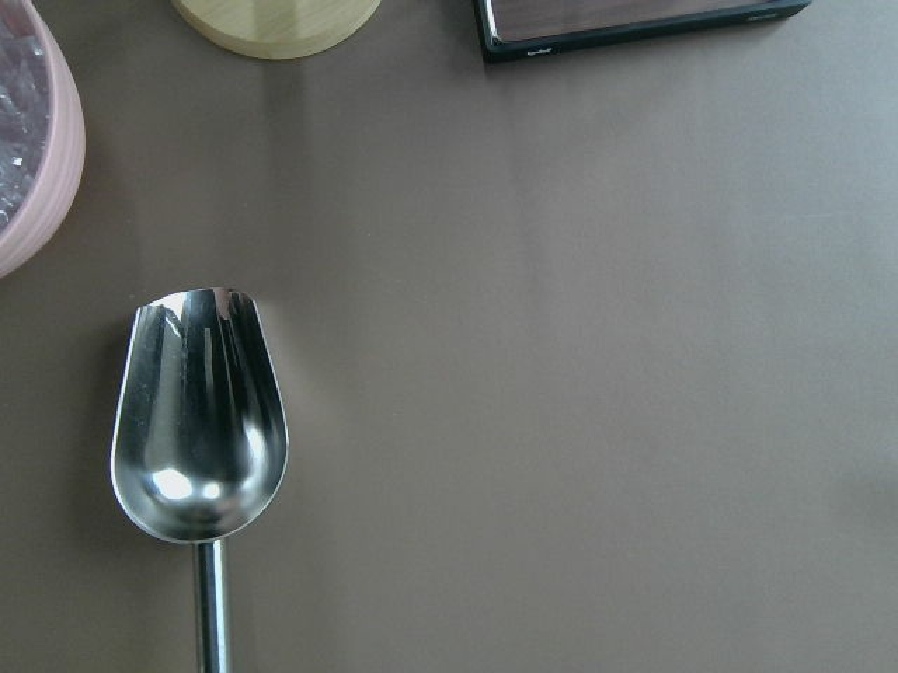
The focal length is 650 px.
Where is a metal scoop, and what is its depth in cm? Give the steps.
Pixel: (198, 463)
Edges: (110, 466), (276, 489)
Size in pixels = √((276 - 110)² + (489 - 466)²) = 168 px
True size ≈ 9.0 cm
Distance from the camera = focal length × true size / size in pixels = 650 × 9.0 / 168 = 34.8 cm
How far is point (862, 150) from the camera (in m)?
0.419
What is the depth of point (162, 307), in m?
0.383
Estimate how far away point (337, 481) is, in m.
0.398
